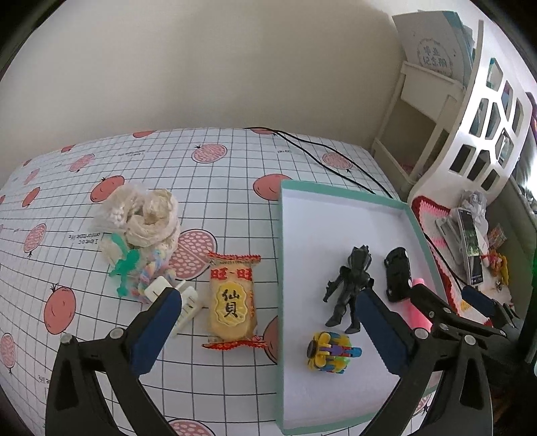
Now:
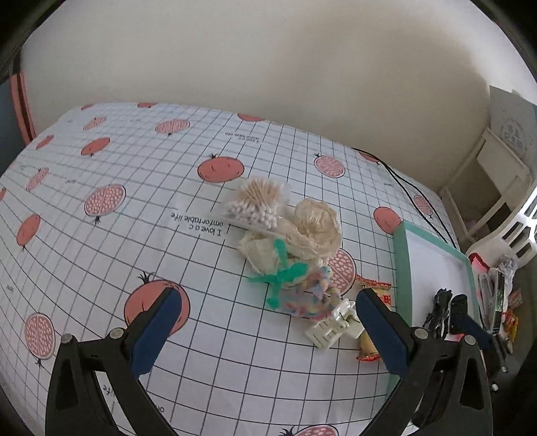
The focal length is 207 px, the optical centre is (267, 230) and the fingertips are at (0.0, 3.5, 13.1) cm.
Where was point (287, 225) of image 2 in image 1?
[133, 219]
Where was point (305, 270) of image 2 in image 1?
[139, 257]
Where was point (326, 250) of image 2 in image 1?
[155, 233]
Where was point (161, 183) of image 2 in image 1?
[66, 214]
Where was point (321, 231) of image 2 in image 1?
[160, 217]
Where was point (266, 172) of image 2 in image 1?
[141, 179]
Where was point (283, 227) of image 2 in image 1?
[130, 222]
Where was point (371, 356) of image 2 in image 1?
[226, 344]
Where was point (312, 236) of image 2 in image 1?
[153, 224]
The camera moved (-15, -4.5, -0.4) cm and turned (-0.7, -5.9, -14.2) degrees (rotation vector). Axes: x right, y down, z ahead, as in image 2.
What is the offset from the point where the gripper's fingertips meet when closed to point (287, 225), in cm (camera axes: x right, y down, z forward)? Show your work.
Match in image 1: (133, 219)
Lens distortion: too large to triangulate
Depth by eye ≈ 22.2 cm
Right of the camera = (x − centre x) × depth ÷ focal length = (287 − 267) × 22.2 ÷ 207 = 2.1 cm
Down from the camera = (y − centre y) × depth ÷ focal length = (225 − 230) × 22.2 ÷ 207 = -0.5 cm
Offset = (right, down, depth) − fingertips = (2.1, -0.5, 22.2) − (0.0, 3.5, 13.1) = (2.1, -4.0, 9.1) cm
Between the fingers? no
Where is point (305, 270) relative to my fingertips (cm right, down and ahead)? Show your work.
Match in image 1: (139, 257)
Lens distortion: too large to triangulate
Depth by eye ≈ 19.4 cm
Right of the camera = (x − centre x) × depth ÷ focal length = (305 − 267) × 19.4 ÷ 207 = 3.6 cm
Down from the camera = (y − centre y) × depth ÷ focal length = (270 − 230) × 19.4 ÷ 207 = 3.7 cm
Offset = (right, down, depth) − fingertips = (3.6, 3.7, 19.4) − (0.0, 3.5, 13.1) = (3.6, 0.2, 6.3) cm
Between the fingers? no
